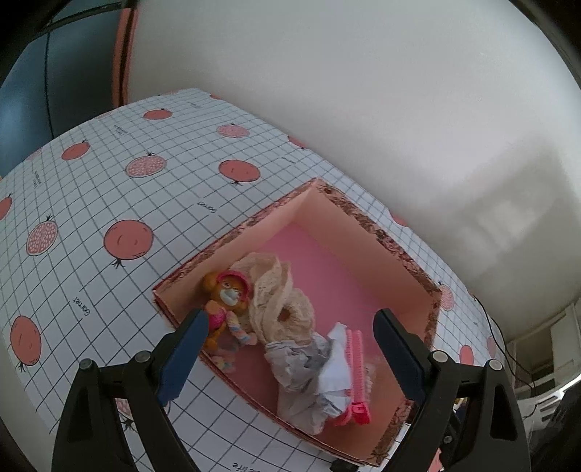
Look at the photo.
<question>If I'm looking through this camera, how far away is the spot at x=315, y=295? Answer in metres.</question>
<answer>approximately 0.268 metres</answer>
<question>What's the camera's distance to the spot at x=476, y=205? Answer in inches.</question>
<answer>approximately 14.4 inches</answer>
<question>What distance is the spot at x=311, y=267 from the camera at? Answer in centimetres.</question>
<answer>approximately 28.8 centimetres</answer>
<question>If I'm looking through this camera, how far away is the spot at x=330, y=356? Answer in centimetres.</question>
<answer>approximately 15.1 centimetres</answer>
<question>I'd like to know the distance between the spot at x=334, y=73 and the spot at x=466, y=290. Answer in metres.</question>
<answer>approximately 0.601 metres</answer>
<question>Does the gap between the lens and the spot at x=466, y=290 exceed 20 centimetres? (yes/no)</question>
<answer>yes</answer>
